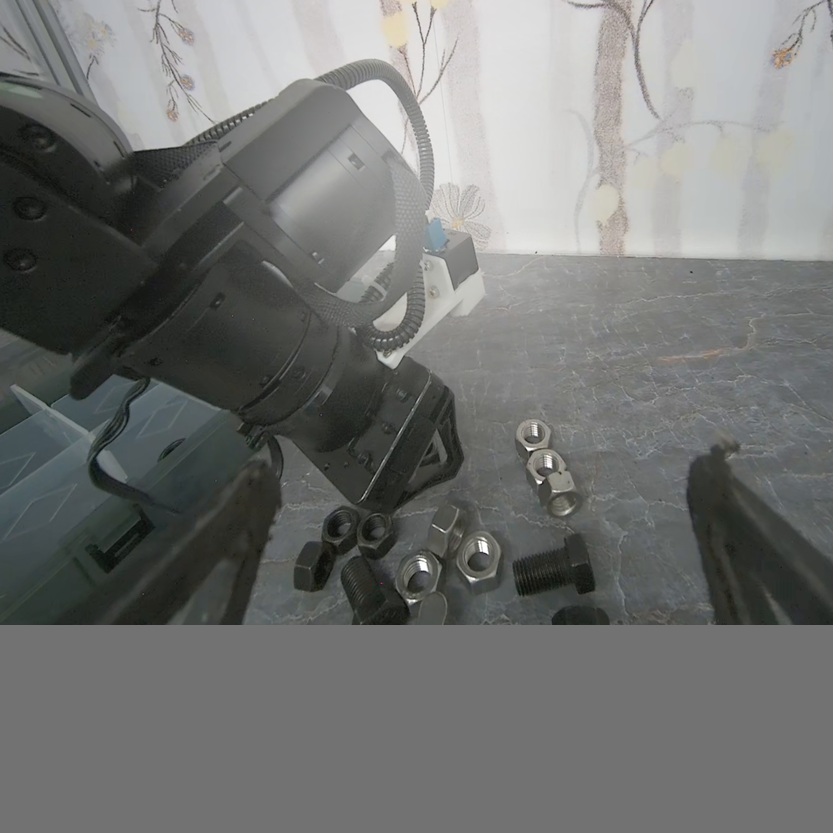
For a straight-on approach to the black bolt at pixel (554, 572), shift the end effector 4.2 centimetres to the right and 14.8 centimetres down.
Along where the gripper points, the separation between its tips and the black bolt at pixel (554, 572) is 6.1 centimetres.
